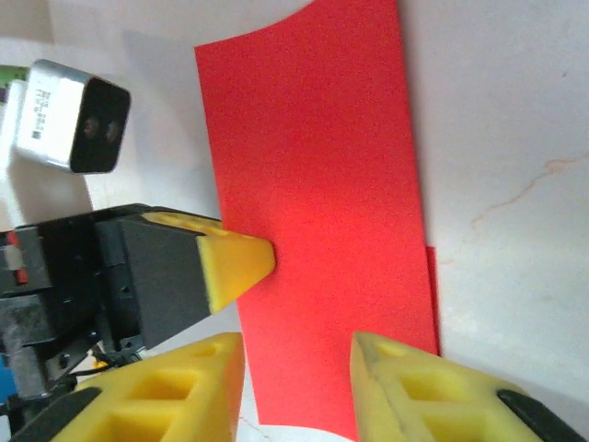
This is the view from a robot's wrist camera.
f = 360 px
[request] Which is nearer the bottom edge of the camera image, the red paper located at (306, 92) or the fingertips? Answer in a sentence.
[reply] The fingertips are closer to the bottom edge than the red paper located at (306, 92).
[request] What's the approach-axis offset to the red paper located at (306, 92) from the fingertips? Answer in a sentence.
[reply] The approach-axis offset between the TCP and the red paper located at (306, 92) is 9.6 cm.
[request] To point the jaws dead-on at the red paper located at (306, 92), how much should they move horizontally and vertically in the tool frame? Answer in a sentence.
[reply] Aligning the claw with the red paper located at (306, 92) in the tool frame takes 0.3 cm right and 5.2 cm up.
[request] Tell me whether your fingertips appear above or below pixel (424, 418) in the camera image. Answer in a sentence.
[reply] The fingertips appear above pixel (424, 418) in the camera image.
